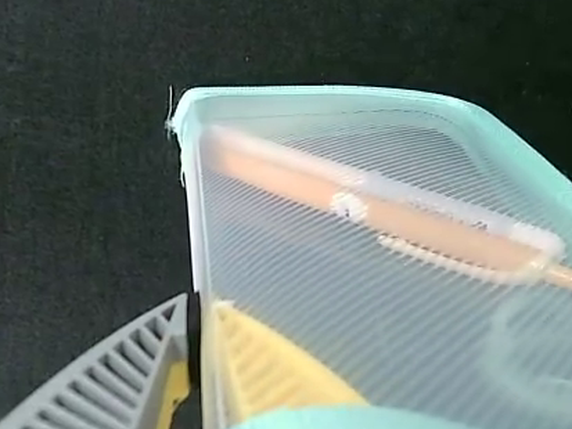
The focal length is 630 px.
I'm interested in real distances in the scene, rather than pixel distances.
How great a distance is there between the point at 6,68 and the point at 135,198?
0.072 metres

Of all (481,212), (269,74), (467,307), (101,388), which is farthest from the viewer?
(269,74)

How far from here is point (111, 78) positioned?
0.246 metres

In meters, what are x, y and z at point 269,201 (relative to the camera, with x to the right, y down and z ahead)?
(-0.005, -0.004, 0.203)

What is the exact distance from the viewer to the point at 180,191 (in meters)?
0.253

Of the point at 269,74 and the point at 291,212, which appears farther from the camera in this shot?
the point at 269,74

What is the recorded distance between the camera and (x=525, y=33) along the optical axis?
0.261 m

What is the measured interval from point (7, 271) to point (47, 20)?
102mm

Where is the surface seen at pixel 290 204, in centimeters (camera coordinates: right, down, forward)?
(0.1, -0.3, 20.4)

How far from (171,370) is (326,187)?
0.338 feet

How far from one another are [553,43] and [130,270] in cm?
19.2

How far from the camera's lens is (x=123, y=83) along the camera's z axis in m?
0.247

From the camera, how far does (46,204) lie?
248 millimetres

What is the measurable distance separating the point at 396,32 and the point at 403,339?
0.133m

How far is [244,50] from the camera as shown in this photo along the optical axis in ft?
0.821

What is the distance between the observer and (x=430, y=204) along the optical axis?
0.210 meters

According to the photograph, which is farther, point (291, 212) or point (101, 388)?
point (291, 212)

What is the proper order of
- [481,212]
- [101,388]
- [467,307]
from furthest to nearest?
[481,212], [467,307], [101,388]

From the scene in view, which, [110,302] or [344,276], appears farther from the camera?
[110,302]

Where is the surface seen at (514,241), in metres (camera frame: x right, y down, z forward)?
(0.071, 0.008, 0.204)

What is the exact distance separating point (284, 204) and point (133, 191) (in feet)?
0.255

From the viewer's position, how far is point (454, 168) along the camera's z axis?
0.752 ft

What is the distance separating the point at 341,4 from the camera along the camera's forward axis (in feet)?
0.828
